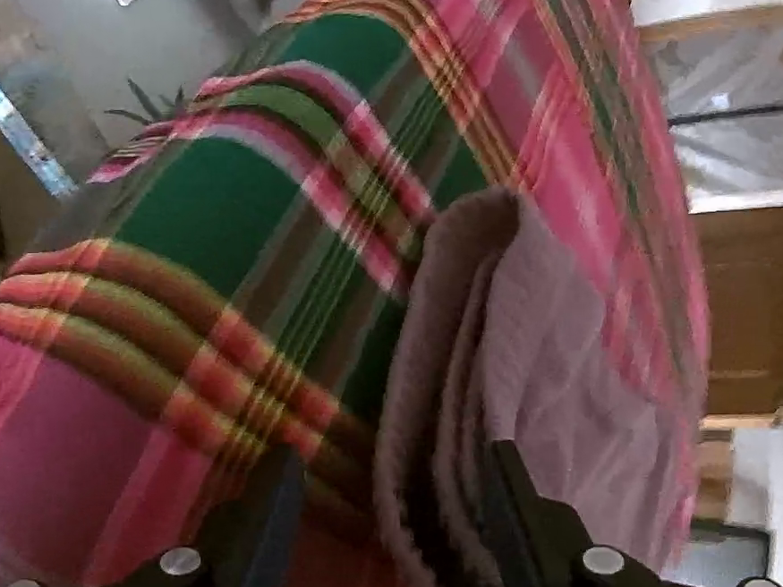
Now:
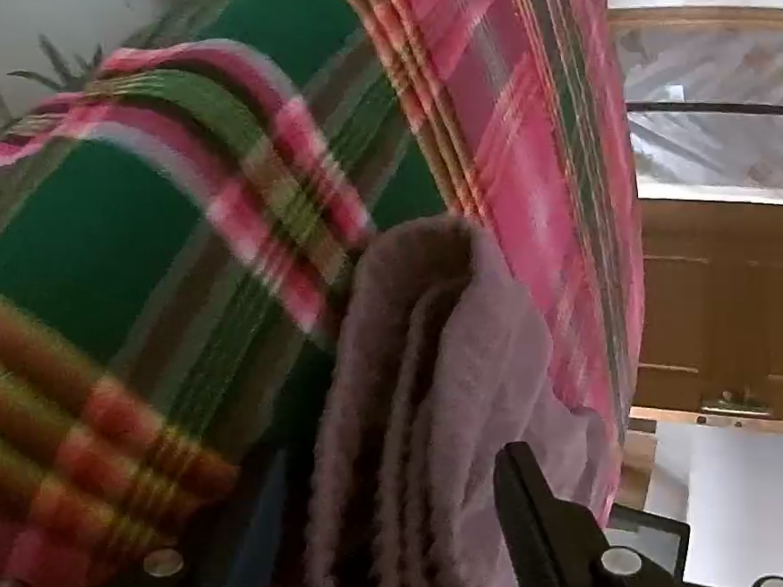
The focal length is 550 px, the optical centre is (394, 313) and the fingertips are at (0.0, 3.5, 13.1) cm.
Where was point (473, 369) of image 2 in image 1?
[521, 303]
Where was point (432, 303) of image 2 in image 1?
[490, 264]
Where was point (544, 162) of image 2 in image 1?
[585, 163]
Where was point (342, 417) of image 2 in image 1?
[411, 351]
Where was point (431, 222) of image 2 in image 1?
[485, 194]
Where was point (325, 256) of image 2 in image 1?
[397, 230]
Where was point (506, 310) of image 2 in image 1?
[551, 260]
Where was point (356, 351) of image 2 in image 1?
[425, 297]
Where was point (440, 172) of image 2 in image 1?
[488, 166]
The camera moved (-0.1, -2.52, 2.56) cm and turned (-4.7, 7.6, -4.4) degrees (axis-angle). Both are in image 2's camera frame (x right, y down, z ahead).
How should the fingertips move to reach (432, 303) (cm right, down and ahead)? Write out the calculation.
In image 1: (490, 264)
Lens distortion: small
Without the rotation = (490, 264) rotated by (4.7, -7.6, 4.4) degrees = (422, 224)
Shift in y = 224 - 303 = -79 px
Pixels from centre = 224 - 313 = -89 px
Depth = (focal length * move down - pixels from centre * move ahead) / shift = (550 * (-2.52) - (-89) * 2.56) / (-79) = (-1386 - (-227.84)) / (-79) = -1158.16 / (-79) = 14.7 cm
Right of the camera = (x - centre x) * depth / focal length = (432 - 394) * 14.7 / 550 = 1.0 cm
Down from the camera = (y - centre y) * depth / focal length = (303 - 313) * 14.7 / 550 = -0.3 cm
From the fingertips = (right, down, depth) - fingertips = (1.0, -0.3, 14.7) - (0.0, 3.5, 13.1) = (1.0, -3.8, 1.6) cm
Is that point where the fingertips would close? no
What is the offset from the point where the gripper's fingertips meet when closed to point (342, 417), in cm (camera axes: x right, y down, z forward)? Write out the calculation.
In image 1: (411, 351)
Lens distortion: small
Without the rotation = (411, 351) rotated by (4.7, -7.6, 4.4) degrees = (337, 304)
Shift in y = 304 - 417 = -113 px
Pixels from centre = 304 - 313 = -9 px
Depth = (focal length * move down - pixels from centre * move ahead) / shift = (550 * (-2.52) - (-9) * 2.56) / (-113) = (-1386 - (-23.04)) / (-113) = -1362.96 / (-113) = 12.1 cm
Right of the camera = (x - centre x) * depth / focal length = (342 - 394) * 12.1 / 550 = -1.1 cm
Down from the camera = (y - centre y) * depth / focal length = (417 - 313) * 12.1 / 550 = 2.3 cm
From the fingertips = (right, down, depth) - fingertips = (-1.1, 2.3, 12.1) - (0.0, 3.5, 13.1) = (-1.1, -1.2, -1.0) cm
Is that point where the fingertips would close? maybe
